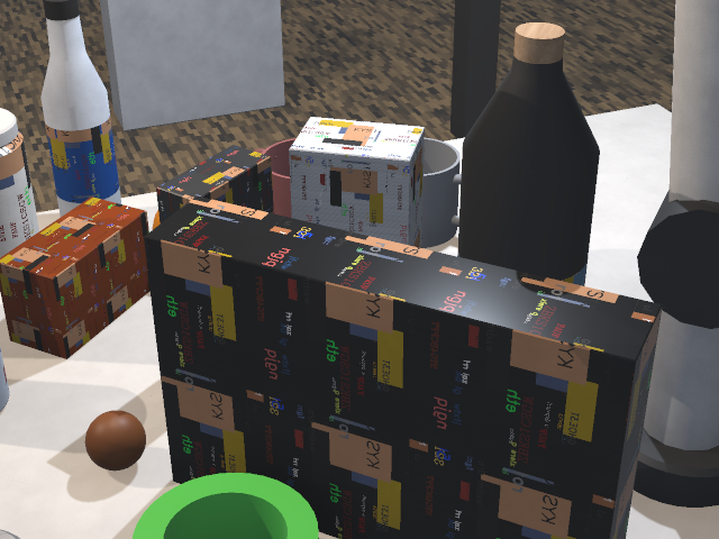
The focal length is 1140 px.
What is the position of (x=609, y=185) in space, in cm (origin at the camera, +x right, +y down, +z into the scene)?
(26.1, -8.8, 119.6)

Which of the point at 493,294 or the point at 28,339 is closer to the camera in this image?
the point at 493,294

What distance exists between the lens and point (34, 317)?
0.93 metres

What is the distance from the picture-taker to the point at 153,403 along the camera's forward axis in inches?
34.98

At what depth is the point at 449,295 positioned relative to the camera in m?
0.65

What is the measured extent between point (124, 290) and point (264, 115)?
1885mm

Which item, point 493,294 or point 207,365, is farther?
point 207,365

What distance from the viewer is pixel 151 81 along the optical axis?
2712 millimetres

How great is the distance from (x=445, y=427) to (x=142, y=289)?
42.5 cm

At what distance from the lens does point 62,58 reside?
1025 millimetres

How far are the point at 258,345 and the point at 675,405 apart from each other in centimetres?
28.6

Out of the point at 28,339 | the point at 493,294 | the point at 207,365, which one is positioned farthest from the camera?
the point at 28,339

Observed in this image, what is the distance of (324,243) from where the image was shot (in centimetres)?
69.8

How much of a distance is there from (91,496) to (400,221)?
307 millimetres

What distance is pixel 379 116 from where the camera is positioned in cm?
282.1

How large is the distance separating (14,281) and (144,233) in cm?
12.5

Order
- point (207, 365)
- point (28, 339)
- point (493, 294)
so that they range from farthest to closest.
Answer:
point (28, 339)
point (207, 365)
point (493, 294)

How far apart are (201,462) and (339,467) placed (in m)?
0.11

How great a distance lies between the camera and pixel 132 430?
2.641 ft

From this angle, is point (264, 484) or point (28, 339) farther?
point (28, 339)

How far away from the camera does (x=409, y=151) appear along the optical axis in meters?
0.87

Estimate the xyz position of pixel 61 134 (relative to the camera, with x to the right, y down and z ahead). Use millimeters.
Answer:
(-273, -124, 1050)

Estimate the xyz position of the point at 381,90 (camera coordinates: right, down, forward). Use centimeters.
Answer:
(5.7, -46.3, 296.0)
